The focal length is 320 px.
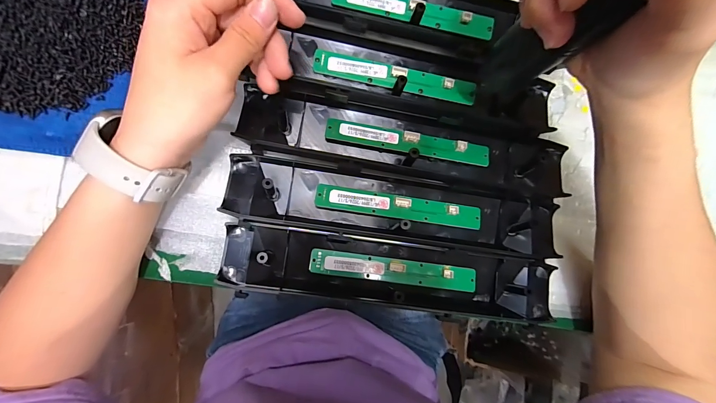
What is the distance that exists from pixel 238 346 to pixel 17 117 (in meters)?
0.310

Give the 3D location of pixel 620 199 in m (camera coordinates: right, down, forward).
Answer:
(0.163, -0.001, 0.202)

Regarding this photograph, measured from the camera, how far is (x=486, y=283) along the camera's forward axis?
0.280 meters

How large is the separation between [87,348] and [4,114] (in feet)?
0.600

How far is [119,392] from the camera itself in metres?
0.481

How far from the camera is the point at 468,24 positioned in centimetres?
27.3

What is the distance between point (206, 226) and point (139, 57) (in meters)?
0.131

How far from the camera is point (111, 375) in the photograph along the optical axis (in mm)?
474

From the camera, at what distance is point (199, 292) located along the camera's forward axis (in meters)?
0.897

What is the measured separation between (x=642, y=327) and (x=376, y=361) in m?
0.255

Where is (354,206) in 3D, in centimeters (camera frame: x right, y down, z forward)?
(-0.3, 0.4, 26.2)

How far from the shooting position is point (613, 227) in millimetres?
218

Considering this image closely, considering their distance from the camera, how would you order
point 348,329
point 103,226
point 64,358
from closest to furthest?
point 103,226
point 64,358
point 348,329

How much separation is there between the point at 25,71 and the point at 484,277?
38.6 cm

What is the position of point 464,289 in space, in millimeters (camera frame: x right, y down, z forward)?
(89, 74, 272)

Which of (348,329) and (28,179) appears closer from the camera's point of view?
(28,179)

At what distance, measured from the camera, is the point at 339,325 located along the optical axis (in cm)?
40.8

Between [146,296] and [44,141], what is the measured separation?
1.760ft

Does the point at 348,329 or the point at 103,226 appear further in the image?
the point at 348,329

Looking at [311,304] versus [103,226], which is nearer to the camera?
[103,226]

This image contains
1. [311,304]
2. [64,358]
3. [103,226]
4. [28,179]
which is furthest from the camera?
[311,304]

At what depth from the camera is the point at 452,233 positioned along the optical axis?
11.18 inches

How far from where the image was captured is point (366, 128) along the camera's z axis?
0.270 meters
